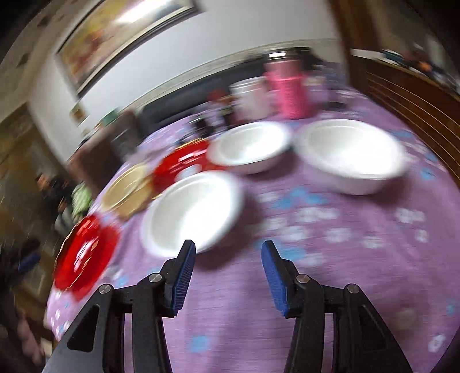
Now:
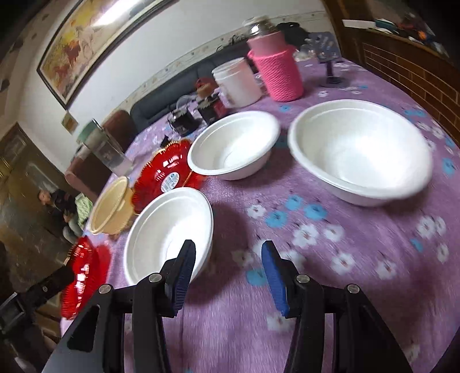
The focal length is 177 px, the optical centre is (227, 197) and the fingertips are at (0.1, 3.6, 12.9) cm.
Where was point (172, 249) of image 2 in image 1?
[191, 225]
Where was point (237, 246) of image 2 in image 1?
[249, 222]
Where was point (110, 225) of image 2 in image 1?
[124, 204]
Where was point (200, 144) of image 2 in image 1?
[219, 143]
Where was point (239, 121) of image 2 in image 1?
[256, 129]
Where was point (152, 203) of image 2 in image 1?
[173, 186]
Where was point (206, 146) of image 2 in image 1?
[226, 145]
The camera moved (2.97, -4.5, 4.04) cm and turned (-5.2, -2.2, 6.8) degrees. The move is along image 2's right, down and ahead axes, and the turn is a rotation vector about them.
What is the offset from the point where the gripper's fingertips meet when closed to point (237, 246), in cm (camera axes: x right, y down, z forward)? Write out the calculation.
Same point in image 1: (249, 222)
Lens distortion: small
Without the rotation = (249, 222) rotated by (5.2, 2.2, -6.8) degrees = (258, 203)
Parallax in y = 203 − 246 = -43 px
Pixels from centre = 203 − 197 = 6 px
Depth = (focal length × move down − pixels from centre × move ahead) / parallax = (177 × (-4.5) − 6 × 4.04) / (-43) = (-796.5 − 24.24) / (-43) = -820.74 / (-43) = 19.1 cm
Right of the camera ≈ 1.2 cm
Down from the camera ≈ 5.4 cm
Offset = (right, down, depth) − fingertips = (1.2, 5.4, 19.1) − (0.1, 3.6, 12.9) = (1.1, 1.8, 6.2) cm
Is that point where the fingertips would close? no
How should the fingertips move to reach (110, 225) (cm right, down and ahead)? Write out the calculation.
Same point in image 1: (124, 204)
Lens distortion: too large to triangulate
Depth by eye ≈ 27.7 cm
Right of the camera ≈ -21.9 cm
Down from the camera ≈ 5.2 cm
Offset = (right, down, depth) − fingertips = (-21.9, 5.2, 27.7) − (0.1, 3.6, 12.9) = (-22.0, 1.6, 14.8) cm
Is that point where the fingertips would close? no
